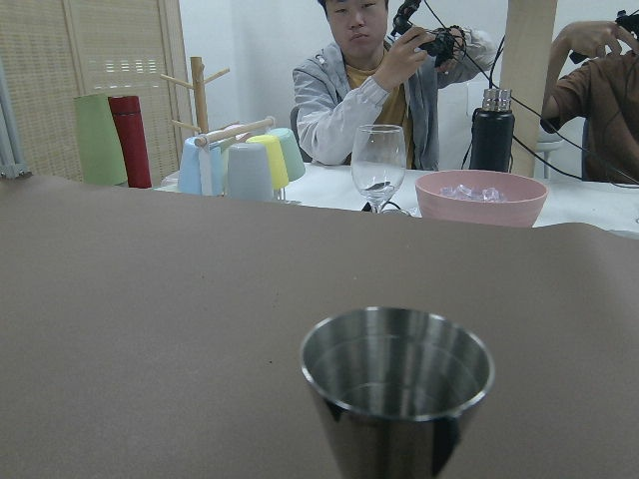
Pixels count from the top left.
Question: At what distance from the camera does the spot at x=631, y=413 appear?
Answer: approximately 10.0in

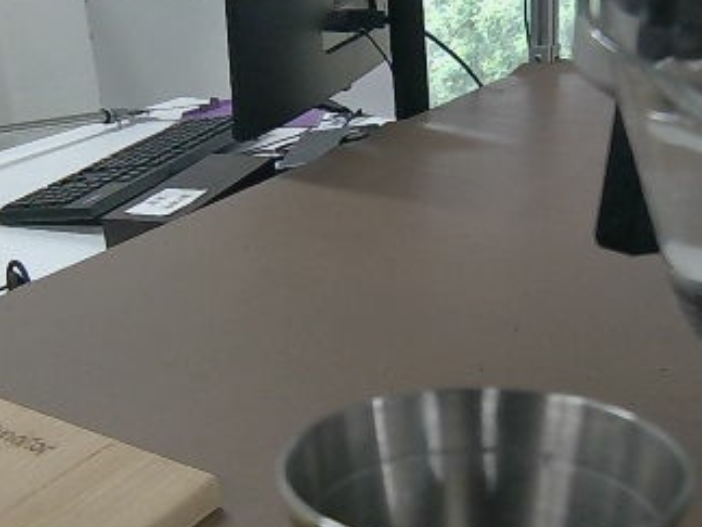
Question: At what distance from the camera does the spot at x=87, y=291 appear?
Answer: approximately 28.1in

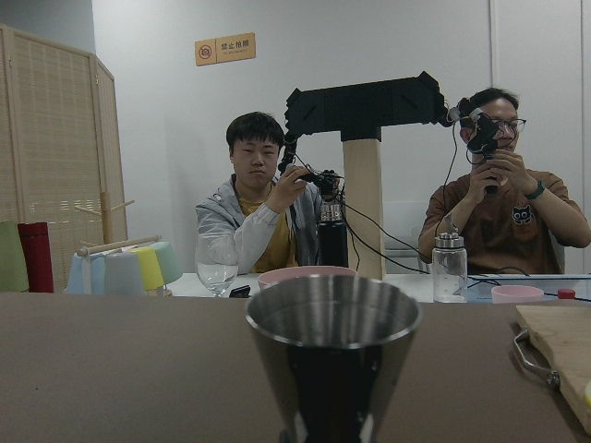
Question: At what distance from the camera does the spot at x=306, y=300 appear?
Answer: approximately 7.6in

